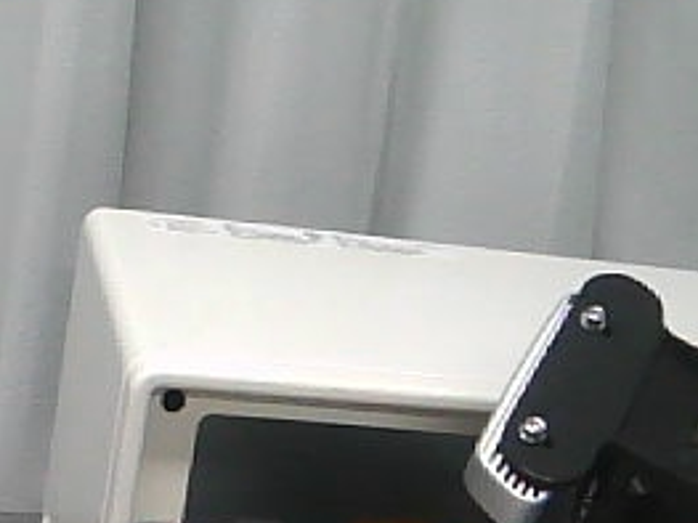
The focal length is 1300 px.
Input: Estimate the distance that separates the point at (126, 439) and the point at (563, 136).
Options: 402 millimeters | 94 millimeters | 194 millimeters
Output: 402 millimeters
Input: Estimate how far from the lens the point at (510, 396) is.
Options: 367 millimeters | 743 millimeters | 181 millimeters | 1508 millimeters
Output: 367 millimeters
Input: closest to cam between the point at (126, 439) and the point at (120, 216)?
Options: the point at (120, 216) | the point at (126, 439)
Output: the point at (126, 439)
